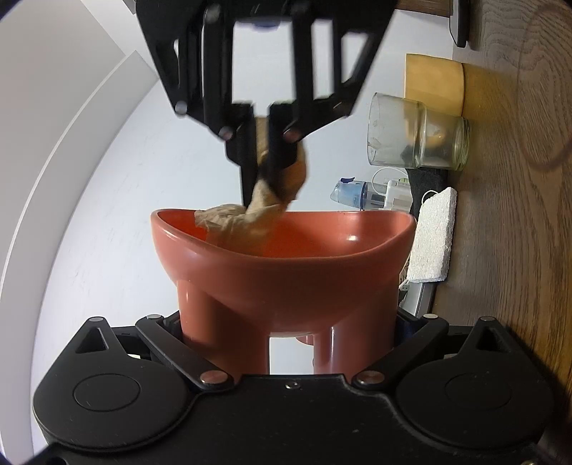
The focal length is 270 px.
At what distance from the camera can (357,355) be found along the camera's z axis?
9.0 cm

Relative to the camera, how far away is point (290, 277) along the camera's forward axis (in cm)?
7.9

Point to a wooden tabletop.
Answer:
[518,233]

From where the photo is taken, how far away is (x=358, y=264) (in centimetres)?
8.2

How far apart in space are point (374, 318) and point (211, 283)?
5.8 cm

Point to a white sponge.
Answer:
(433, 236)

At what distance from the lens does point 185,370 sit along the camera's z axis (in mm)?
65

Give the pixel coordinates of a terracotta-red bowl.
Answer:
[286, 265]

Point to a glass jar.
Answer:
[418,140]

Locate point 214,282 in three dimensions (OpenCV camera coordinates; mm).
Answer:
(-24, 12, 83)

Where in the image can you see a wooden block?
(433, 82)

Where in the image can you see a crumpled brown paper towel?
[250,218]

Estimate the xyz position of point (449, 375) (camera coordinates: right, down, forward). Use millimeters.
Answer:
(43, 35, 56)

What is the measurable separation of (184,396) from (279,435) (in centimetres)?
2.5

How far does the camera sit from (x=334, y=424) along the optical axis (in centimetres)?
4.9

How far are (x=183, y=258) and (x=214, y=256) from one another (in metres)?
0.013

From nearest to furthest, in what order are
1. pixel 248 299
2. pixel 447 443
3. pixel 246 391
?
pixel 447 443
pixel 246 391
pixel 248 299

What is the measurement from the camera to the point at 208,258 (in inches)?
3.16

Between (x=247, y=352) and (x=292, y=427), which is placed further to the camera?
(x=247, y=352)

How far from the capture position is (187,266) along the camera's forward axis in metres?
0.085

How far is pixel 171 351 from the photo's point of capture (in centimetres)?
7.3

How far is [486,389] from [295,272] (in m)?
0.065

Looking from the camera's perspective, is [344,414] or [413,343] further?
[413,343]
